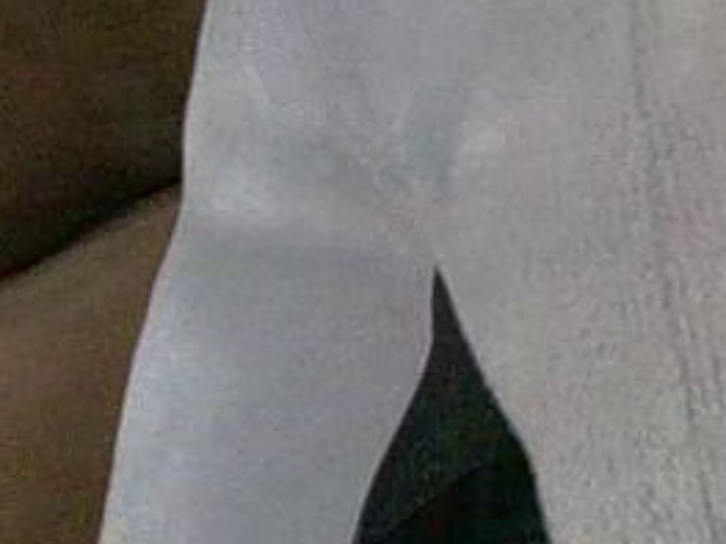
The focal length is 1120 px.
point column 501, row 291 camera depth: 2.5 inches
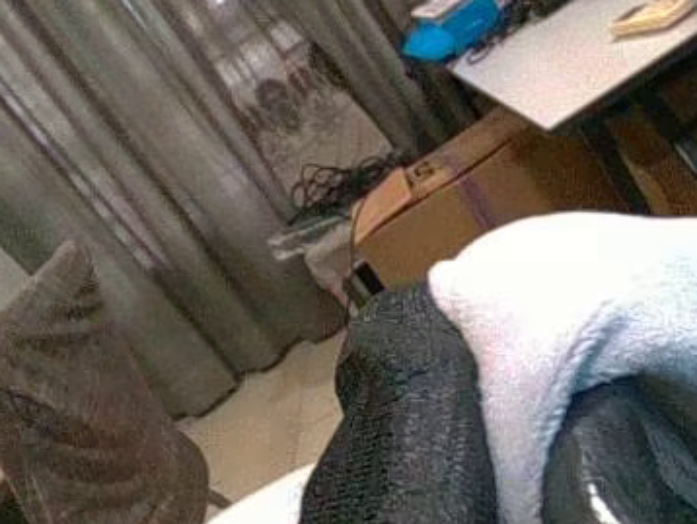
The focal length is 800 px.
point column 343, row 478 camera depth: 2.6 inches
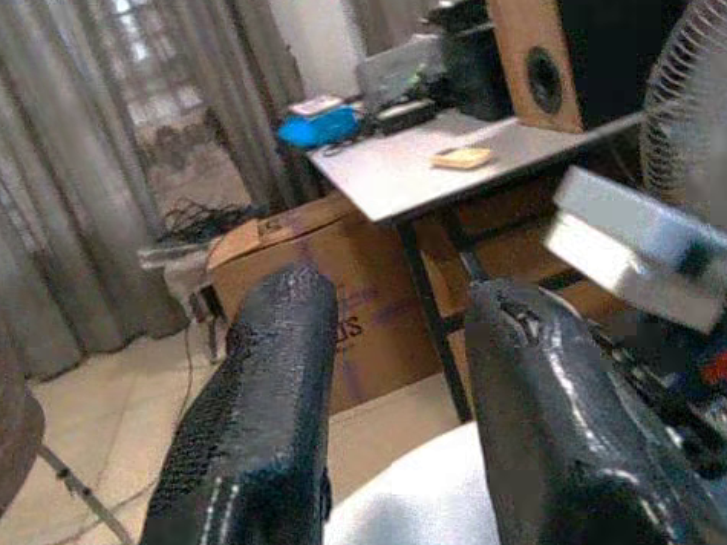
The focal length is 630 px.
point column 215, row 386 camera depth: 2.8 inches
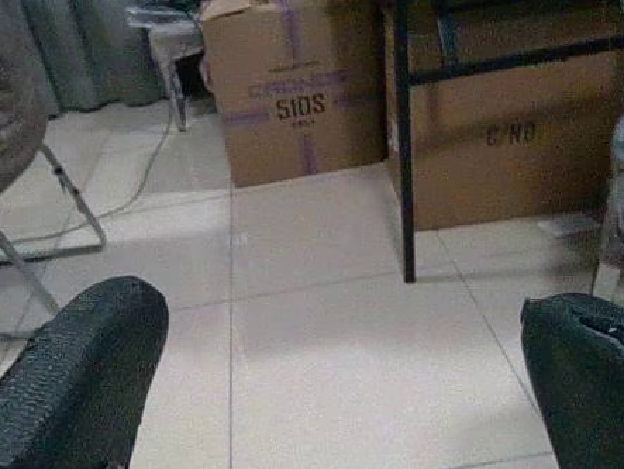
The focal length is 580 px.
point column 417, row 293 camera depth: 50.8 inches
